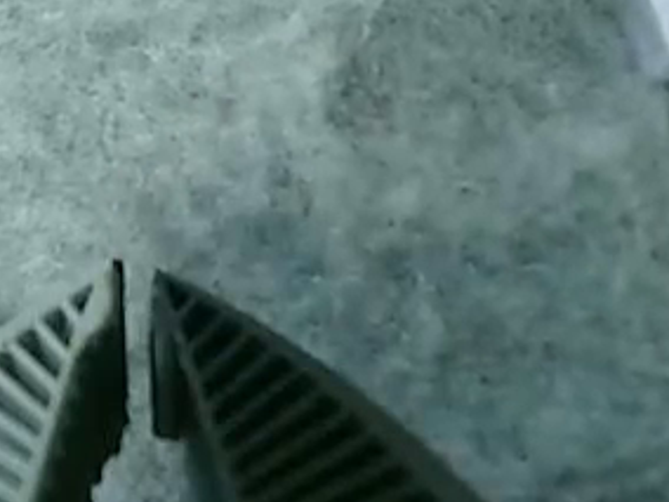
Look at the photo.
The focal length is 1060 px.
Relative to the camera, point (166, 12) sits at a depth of 17.2 cm.
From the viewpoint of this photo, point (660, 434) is 15.7 cm away.
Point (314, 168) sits 16.6 cm from the camera.
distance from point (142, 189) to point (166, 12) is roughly 3.0 cm
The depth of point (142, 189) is 16.7 cm.
